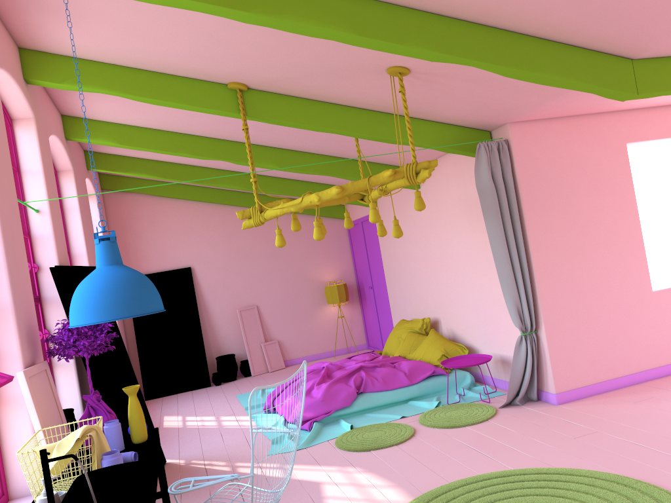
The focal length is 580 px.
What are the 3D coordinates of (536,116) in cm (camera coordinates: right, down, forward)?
(205, -144, 591)

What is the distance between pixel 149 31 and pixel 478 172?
11.1 feet

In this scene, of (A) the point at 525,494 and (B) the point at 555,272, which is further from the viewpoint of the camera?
(B) the point at 555,272

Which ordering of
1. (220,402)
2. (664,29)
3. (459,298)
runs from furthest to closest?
(220,402)
(459,298)
(664,29)

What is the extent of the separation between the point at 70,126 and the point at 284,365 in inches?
232

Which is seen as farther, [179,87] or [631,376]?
[631,376]

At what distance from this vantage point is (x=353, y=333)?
11.7 meters

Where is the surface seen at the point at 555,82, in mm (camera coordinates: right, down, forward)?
(1602, -1274, 4221)

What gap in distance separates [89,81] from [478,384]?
215 inches

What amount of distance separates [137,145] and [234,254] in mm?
4158

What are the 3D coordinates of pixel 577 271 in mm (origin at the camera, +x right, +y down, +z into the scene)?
(2536, 139, 6085)

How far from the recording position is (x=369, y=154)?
25.1 feet

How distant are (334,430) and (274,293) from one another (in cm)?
520

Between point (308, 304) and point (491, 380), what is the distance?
16.4 feet

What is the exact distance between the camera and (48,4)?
4238 millimetres

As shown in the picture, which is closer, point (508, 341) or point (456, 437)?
point (456, 437)

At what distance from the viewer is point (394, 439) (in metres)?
5.63

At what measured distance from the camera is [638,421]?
16.6 feet

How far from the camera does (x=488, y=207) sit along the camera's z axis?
5.99m

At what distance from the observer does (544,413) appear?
18.8 ft

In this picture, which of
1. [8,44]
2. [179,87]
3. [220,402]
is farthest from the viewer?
[220,402]

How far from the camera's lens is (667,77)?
4.41 m

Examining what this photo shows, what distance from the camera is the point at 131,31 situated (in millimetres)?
4580
